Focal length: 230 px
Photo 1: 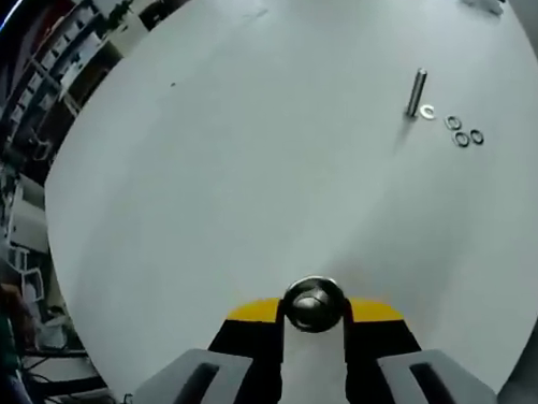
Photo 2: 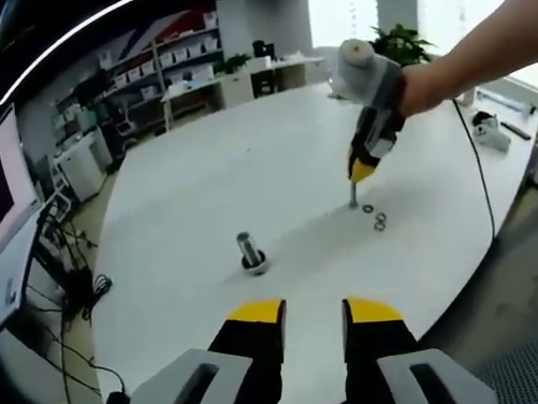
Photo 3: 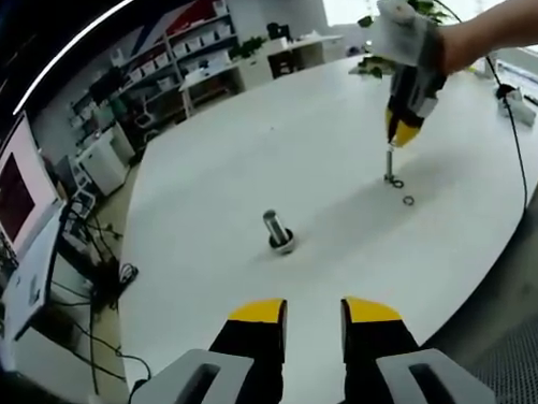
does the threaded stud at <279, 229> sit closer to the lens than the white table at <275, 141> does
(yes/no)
yes
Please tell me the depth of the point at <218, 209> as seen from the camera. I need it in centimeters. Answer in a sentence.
The camera is 43.7 cm from the point at <218, 209>.
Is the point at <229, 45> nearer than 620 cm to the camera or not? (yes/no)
yes
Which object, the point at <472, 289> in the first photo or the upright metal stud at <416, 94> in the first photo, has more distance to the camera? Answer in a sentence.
I'd go with the upright metal stud at <416, 94> in the first photo.
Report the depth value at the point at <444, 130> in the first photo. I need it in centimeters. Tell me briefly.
Looks like 16.9 cm.
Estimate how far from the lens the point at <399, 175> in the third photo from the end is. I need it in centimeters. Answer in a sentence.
I'd estimate 17.3 cm.
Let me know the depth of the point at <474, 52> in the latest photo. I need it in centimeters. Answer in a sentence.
The depth is 13.2 cm.
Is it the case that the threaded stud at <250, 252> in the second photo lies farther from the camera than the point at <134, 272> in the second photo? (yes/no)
no
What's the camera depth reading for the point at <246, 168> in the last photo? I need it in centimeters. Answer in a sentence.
I'd estimate 50.9 cm.
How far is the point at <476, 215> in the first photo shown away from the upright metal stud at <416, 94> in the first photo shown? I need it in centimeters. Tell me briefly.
Estimated: 12.2 cm.
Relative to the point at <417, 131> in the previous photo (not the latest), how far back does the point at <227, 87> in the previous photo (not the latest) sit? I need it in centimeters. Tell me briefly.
About 203.7 cm.
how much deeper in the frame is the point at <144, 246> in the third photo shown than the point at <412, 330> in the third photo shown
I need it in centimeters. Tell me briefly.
Around 26.0 cm deeper.
